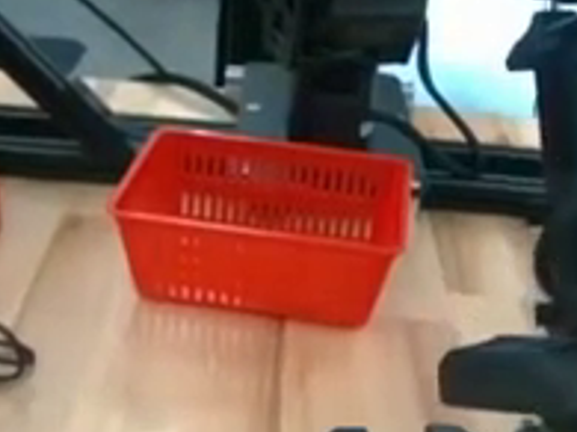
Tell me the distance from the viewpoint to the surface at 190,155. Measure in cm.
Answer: 57.4 centimeters.
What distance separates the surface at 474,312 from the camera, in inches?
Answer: 20.8 inches.
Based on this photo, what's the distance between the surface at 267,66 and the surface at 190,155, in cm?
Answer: 21.3 centimeters.
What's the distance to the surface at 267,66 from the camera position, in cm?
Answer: 76.7 centimeters.
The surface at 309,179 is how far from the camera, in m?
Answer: 0.578 meters.
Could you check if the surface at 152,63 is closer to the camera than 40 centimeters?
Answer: No.
